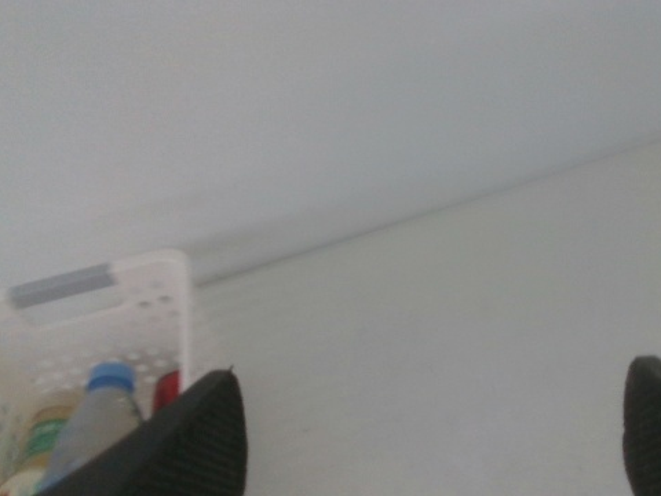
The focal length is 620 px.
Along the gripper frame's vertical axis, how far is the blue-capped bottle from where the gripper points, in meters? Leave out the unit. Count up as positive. -0.195
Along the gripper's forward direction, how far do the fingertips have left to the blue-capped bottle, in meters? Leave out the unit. 0.274
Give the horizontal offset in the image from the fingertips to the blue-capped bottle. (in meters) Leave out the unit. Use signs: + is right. -0.225
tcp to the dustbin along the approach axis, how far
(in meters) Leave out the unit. 0.329
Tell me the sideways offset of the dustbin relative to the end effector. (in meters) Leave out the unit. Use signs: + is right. -0.200
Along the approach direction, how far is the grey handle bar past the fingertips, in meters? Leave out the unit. 0.310
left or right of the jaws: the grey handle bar left
